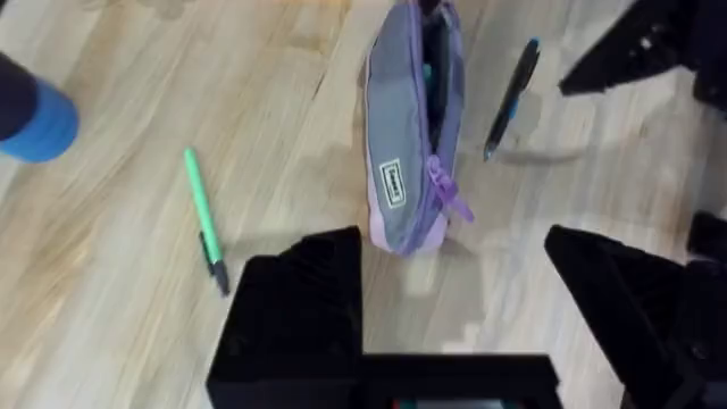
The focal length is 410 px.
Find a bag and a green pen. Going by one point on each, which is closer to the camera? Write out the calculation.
Bag: pixel (415, 64), depth: about 33.1 cm
Green pen: pixel (208, 236), depth: about 38.0 cm
Depths: 33.1 < 38.0
Closer to the camera: bag
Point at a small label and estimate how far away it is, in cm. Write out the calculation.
Pixel: (390, 168)
Edge pixels: (388, 161), (399, 206)
Apparent span = sqrt((399 - 388)^2 + (206 - 161)^2) = 46 px
Physical span: about 3.8 cm
Depth = focal length * physical span / apparent span = 410 * 3.8 / 46 = 33.9 cm
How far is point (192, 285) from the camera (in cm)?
38.1
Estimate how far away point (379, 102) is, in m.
0.360
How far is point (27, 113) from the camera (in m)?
0.331
